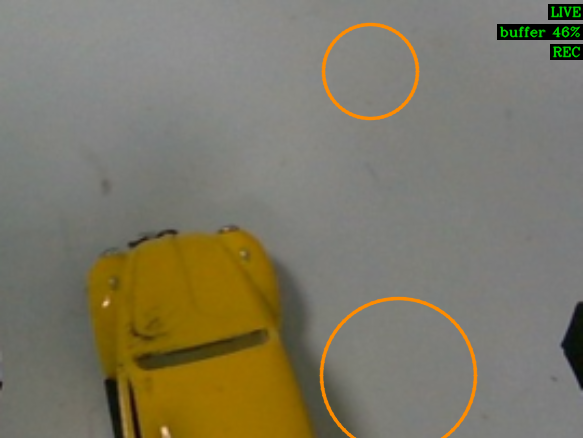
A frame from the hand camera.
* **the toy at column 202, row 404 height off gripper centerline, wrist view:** Down 2 inches.
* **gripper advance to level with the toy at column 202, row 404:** 1 inch.
